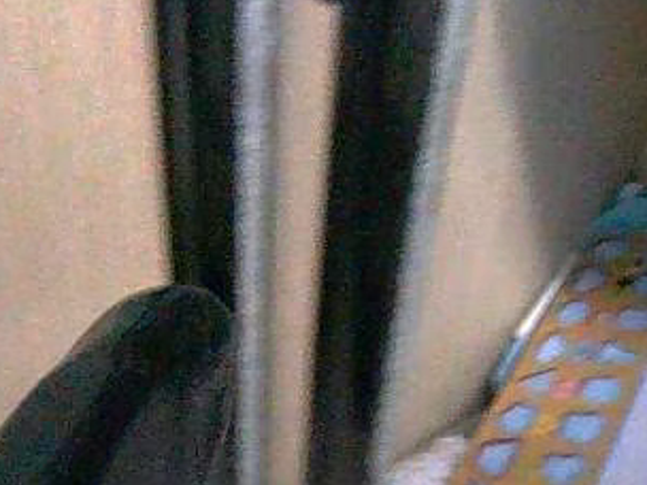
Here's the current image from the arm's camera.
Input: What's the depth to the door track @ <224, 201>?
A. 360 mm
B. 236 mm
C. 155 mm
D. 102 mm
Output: A. 360 mm
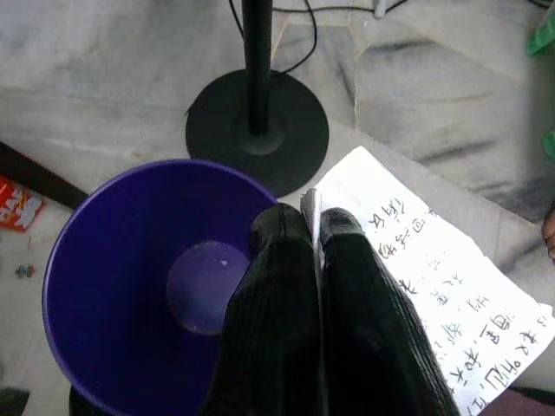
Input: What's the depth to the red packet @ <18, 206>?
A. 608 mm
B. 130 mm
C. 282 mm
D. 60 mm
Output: A. 608 mm
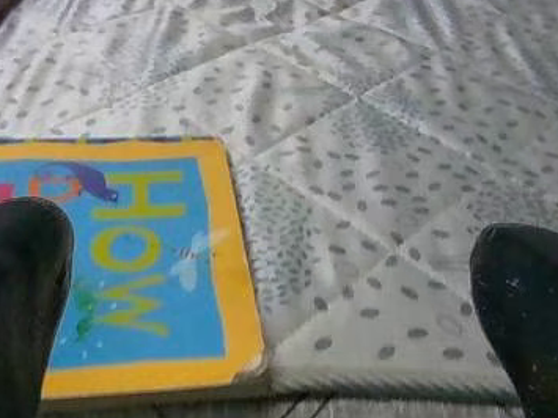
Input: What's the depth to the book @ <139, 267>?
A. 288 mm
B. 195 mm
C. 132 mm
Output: A. 288 mm
